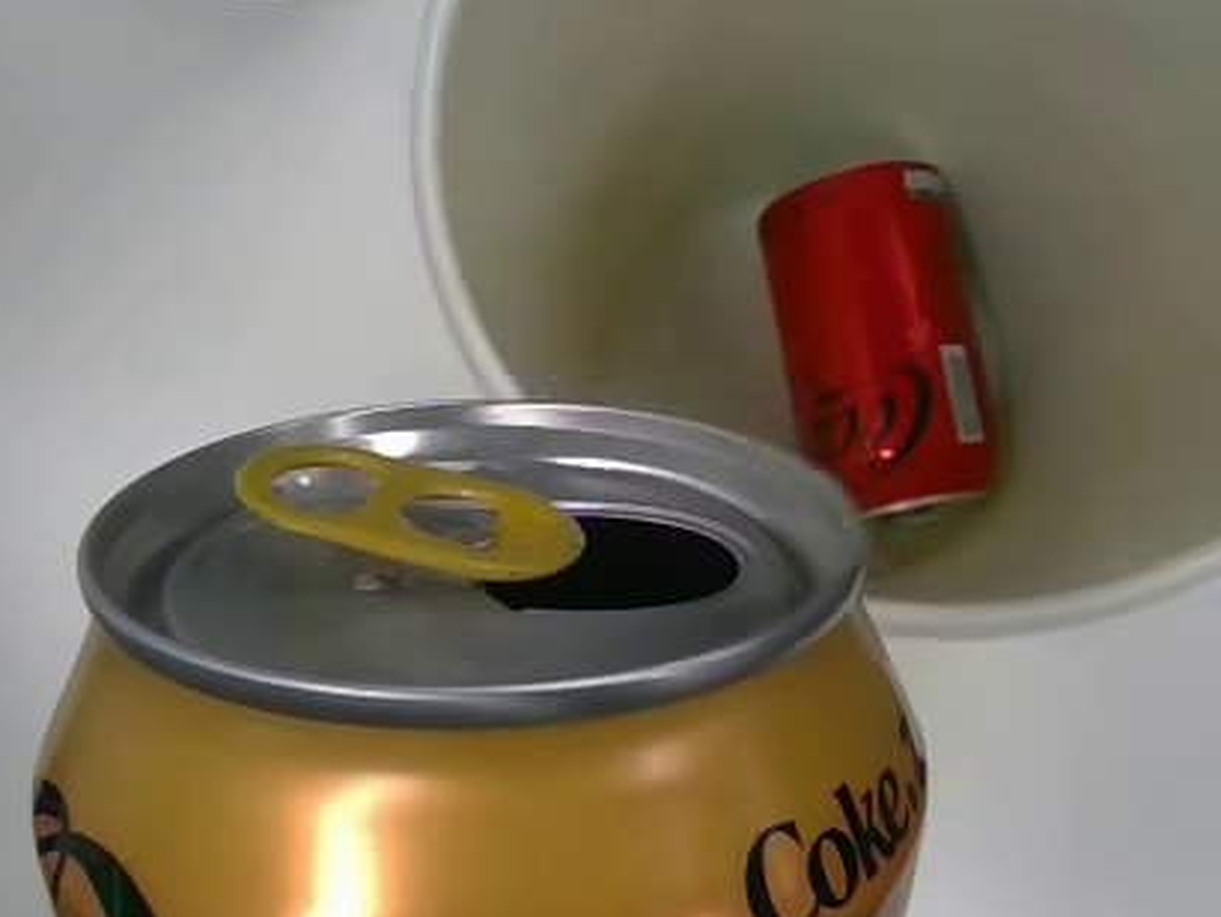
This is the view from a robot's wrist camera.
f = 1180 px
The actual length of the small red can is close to 12 centimetres.
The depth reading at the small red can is 39 centimetres.
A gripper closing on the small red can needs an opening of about 6 centimetres.
